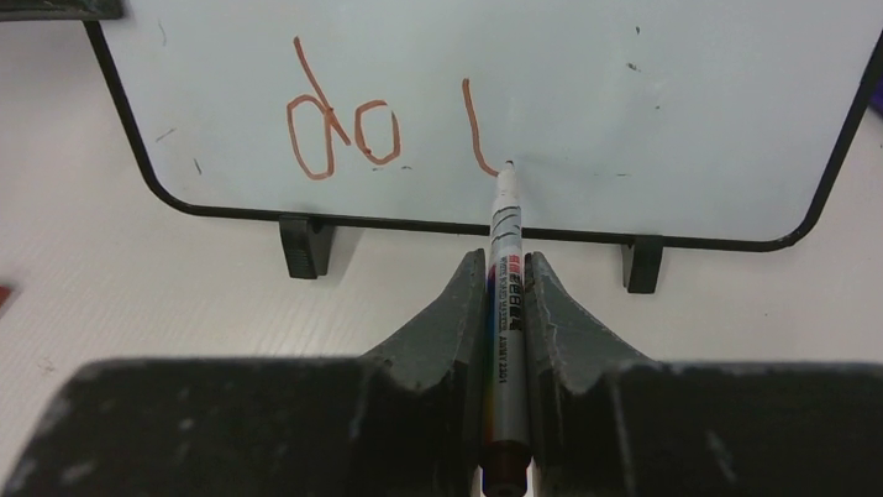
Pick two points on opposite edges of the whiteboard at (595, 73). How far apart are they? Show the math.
Real size ≈ 29.0 cm
Edge pixels: (117, 73), (863, 73)
Size in the image = 863 − 117 = 746 px
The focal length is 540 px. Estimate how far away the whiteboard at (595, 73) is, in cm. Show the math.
Depth = focal length × real size ÷ size in the image = 540 × 29.0 ÷ 746 = 21.0 cm
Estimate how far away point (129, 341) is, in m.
0.243
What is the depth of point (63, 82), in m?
0.289
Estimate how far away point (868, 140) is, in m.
0.309
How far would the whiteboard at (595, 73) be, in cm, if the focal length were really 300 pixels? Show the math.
Depth = focal length × real size ÷ size in the image = 300 × 29.0 ÷ 746 = 11.7 cm
